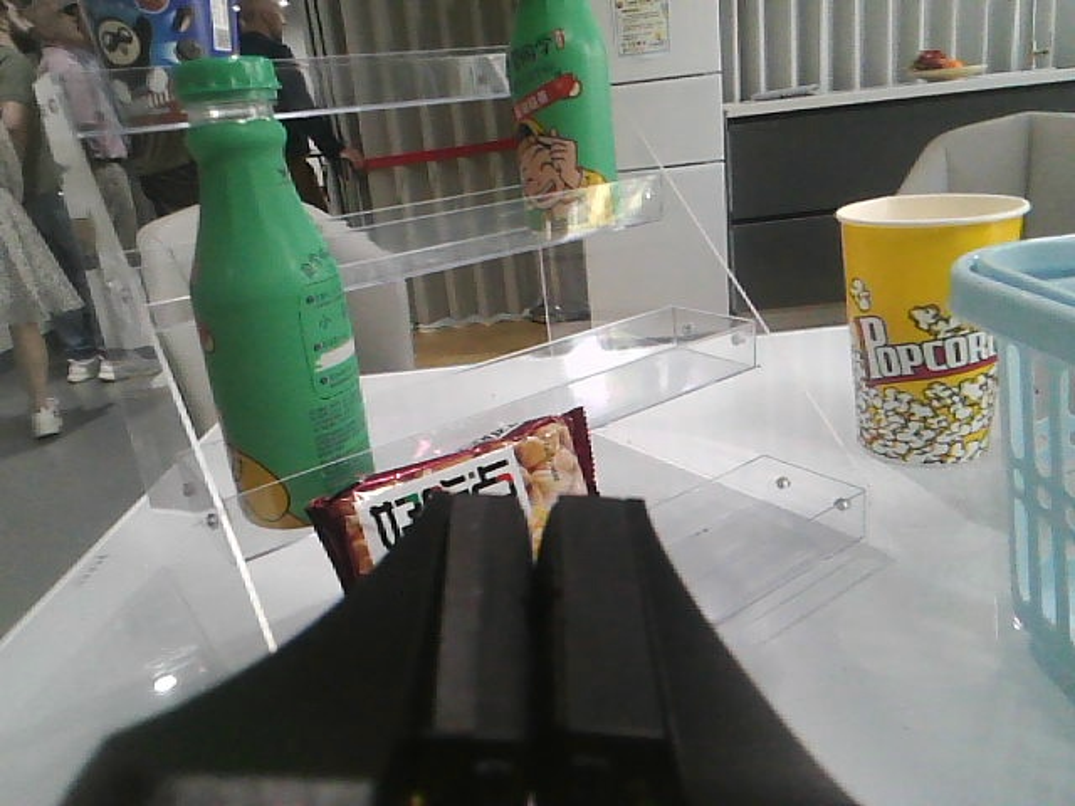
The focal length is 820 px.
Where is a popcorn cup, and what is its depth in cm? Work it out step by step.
Pixel: (924, 365)
Edge pixels: (933, 195), (933, 464)
Size in the image = 464 - 195 = 269 px
True size ≈ 19.4 cm
Depth = focal length · true size / size in the image = 820 · 19.4 / 269 = 59.1 cm
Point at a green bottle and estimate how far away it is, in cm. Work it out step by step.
Pixel: (266, 289)
Edge pixels: (194, 305), (338, 272)
Size in the image = √((338 - 194)² + (305 - 272)²) = 148 px
True size ≈ 6.2 cm
Depth = focal length · true size / size in the image = 820 · 6.2 / 148 = 34.4 cm
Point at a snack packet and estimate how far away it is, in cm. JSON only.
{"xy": [534, 460], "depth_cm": 38.8}
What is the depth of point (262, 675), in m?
0.071
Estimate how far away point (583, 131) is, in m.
0.521
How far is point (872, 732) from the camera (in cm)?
35.5
